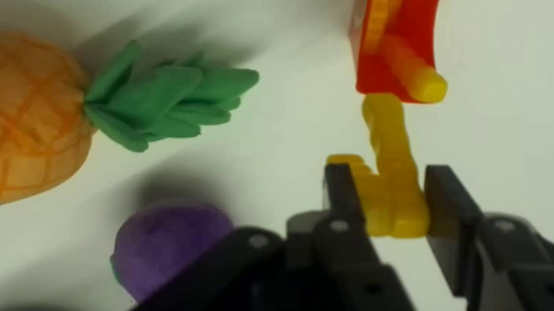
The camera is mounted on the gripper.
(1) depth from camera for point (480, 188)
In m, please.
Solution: The camera is 0.341 metres from point (480, 188).
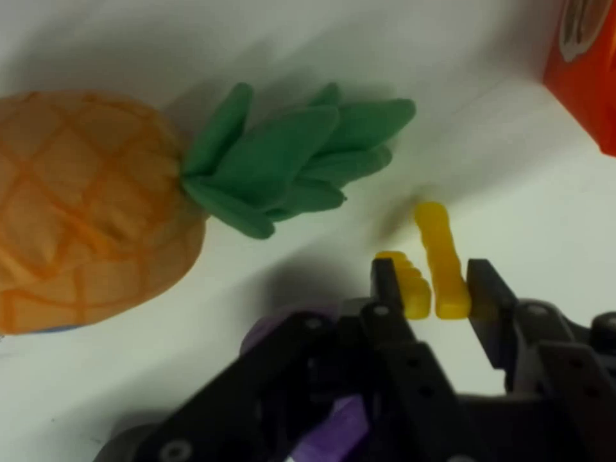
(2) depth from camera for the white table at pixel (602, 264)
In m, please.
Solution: The camera is 0.209 metres from the white table at pixel (602, 264).
